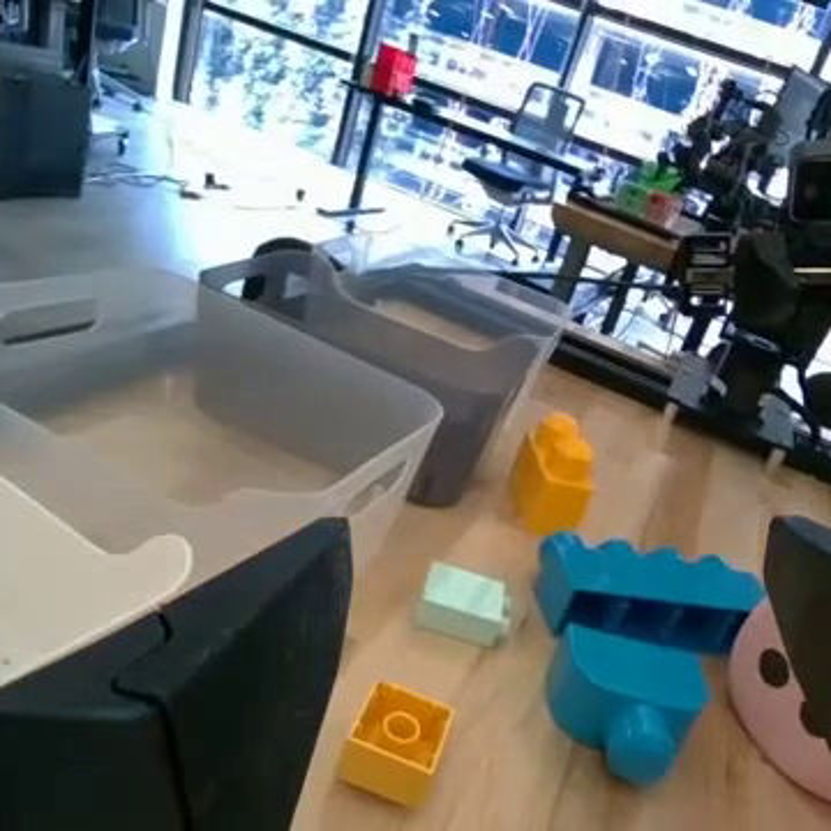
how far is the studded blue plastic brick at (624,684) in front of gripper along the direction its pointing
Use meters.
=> 0.160 meters
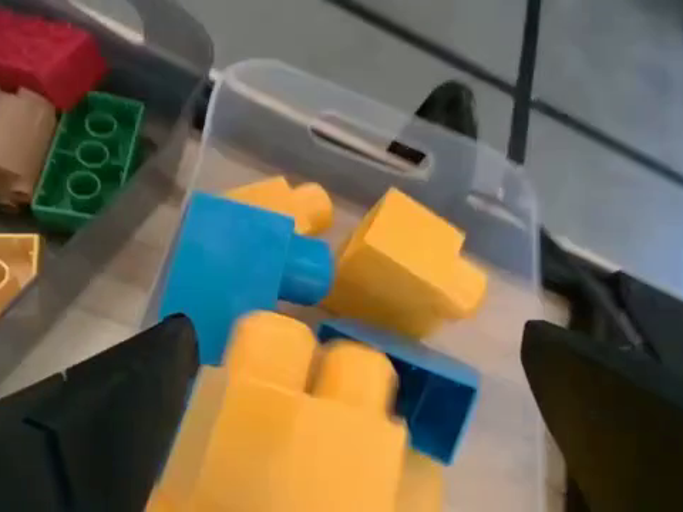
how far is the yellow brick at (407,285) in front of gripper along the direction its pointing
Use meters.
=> 0.076 meters
